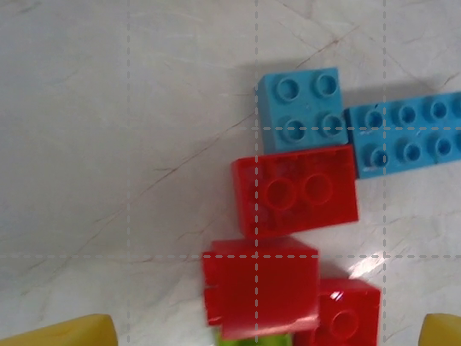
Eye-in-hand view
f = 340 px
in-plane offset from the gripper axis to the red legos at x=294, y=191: 1.1 cm to the right; 1.9 cm up.
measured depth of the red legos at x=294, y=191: 13.3 cm.
